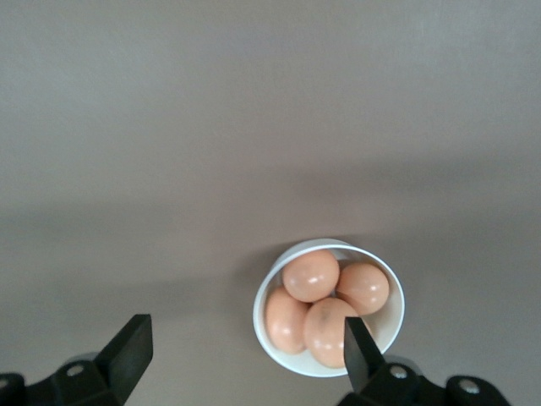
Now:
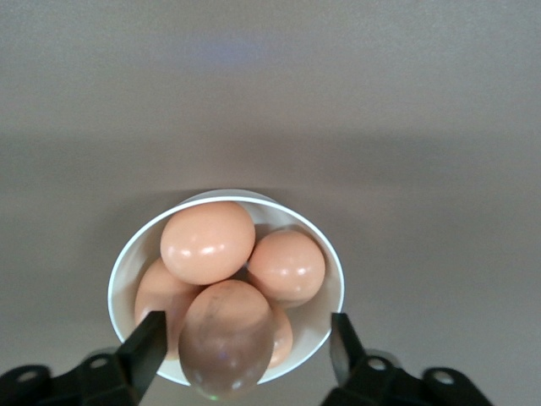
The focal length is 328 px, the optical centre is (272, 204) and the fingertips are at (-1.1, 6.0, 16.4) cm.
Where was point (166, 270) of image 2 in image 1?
[287, 295]
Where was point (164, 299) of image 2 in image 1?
[287, 315]
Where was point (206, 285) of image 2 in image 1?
[314, 302]
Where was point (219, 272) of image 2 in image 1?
[321, 293]
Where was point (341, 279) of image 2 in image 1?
[401, 292]
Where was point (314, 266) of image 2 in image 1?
[381, 284]
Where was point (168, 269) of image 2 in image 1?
[290, 294]
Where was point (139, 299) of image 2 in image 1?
[269, 317]
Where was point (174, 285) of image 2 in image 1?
[292, 305]
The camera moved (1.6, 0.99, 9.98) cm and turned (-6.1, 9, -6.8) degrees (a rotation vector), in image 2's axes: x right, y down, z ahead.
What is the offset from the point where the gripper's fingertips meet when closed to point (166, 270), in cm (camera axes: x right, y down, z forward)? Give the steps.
Match in image 1: (287, 295)
Lens distortion: small
With the camera's turn undone = (287, 295) rotated by (6.1, -9, 6.8) degrees = (227, 257)
Parallax in x = 227 - 166 = 61 px
Pixels from centre = 227 - 272 = -45 px
Depth = (focal length * move right - pixels from centre * move ahead) / parallax = (328 * 1.6 - (-45) * 9.98) / 61 = (524.8 - (-449.1)) / 61 = 973.9 / 61 = 16.0 cm
Right of the camera = (x - centre x) * depth / focal length = (166 - 272) * 16.0 / 328 = -5.2 cm
Down from the camera = (y - centre y) * depth / focal length = (270 - 204) * 16.0 / 328 = 3.2 cm
Offset = (right, down, depth) - fingertips = (-5.2, 3.2, 16.0) - (-1.1, 6.0, 16.4) = (-4.1, -2.8, -0.4) cm
Between the fingers? no
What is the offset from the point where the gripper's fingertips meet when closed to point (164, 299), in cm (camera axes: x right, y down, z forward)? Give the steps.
Match in image 1: (287, 315)
Lens distortion: small
With the camera's turn undone = (287, 315) rotated by (6.1, -9, 6.8) degrees = (225, 276)
Parallax in x = 225 - 164 = 61 px
Pixels from centre = 225 - 272 = -47 px
Depth = (focal length * move right - pixels from centre * move ahead) / parallax = (328 * 1.6 - (-47) * 9.98) / 61 = (524.8 - (-469.06)) / 61 = 993.86 / 61 = 16.3 cm
Right of the camera = (x - centre x) * depth / focal length = (164 - 272) * 16.3 / 328 = -5.4 cm
Down from the camera = (y - centre y) * depth / focal length = (299 - 204) * 16.3 / 328 = 4.7 cm
Offset = (right, down, depth) - fingertips = (-5.4, 4.7, 16.3) - (-1.1, 6.0, 16.4) = (-4.3, -1.3, -0.1) cm
Between the fingers? maybe
